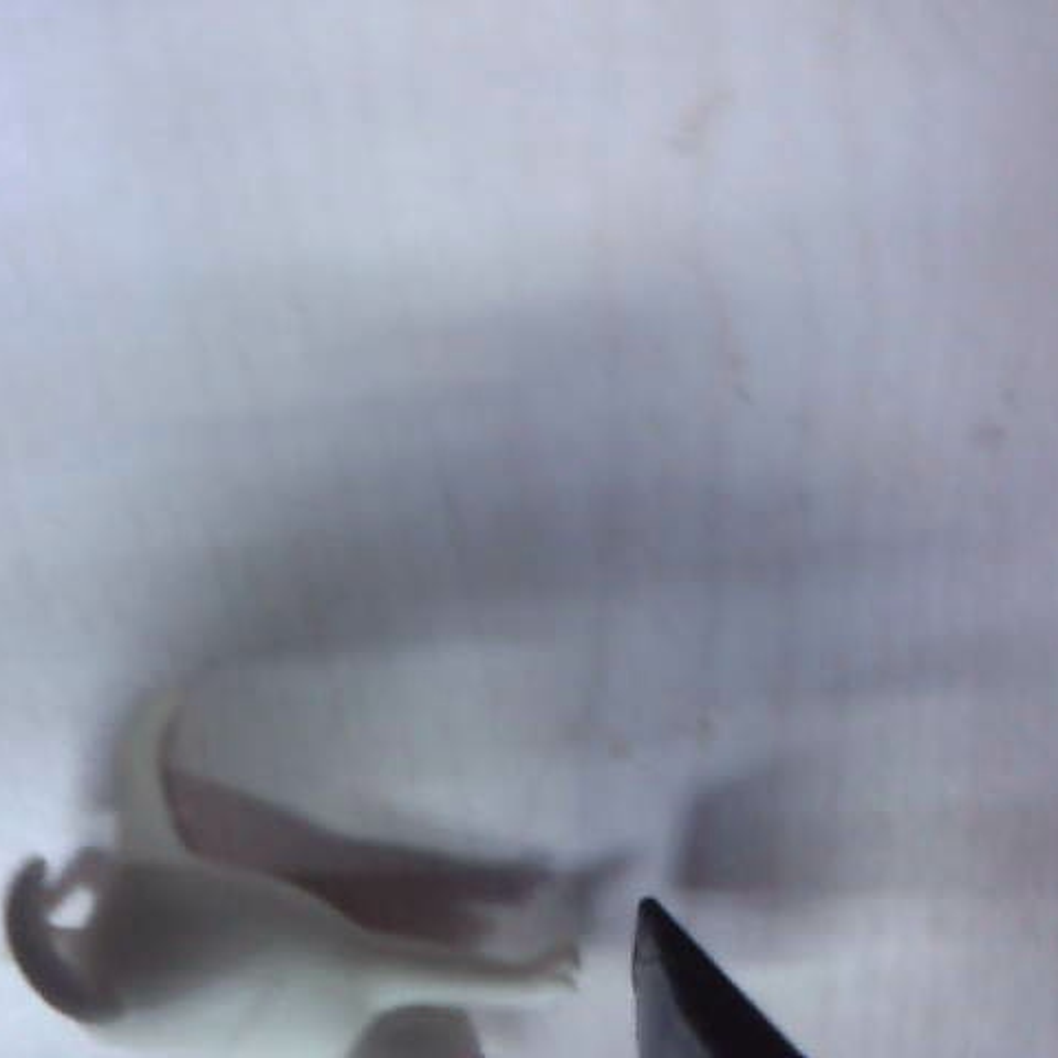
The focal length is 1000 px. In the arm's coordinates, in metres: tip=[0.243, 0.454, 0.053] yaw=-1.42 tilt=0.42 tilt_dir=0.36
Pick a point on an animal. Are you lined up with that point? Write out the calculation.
Animal: pixel (250, 937)
Going straight down, the gripper lands at: (328, 837)
Gap right in the picture: about -0.006 m
Gap up in the picture: about -0.007 m
Picture right, in the arm's axes = (cos(yaw), sin(yaw)) = (cos(-1.42), sin(-1.42)) = (0.150, -0.989)
Picture up, in the arm's axes = (-sin(yaw), cos(yaw)) = (0.989, 0.150)
Move = gap right * picture right + gap up * picture up = -0.006 * (0.150, -0.989) + (-0.007) * (0.989, 0.150) = (-0.008, 0.005) m
New position = tip + move = (0.243, 0.454) + (-0.008, 0.005) = (0.235, 0.459) m
Length of the move = sqrt((-0.008)^2 + 0.005^2) = 0.009 m
Lined up (within 0.02 m)? 0.009 < 0.02, so yes
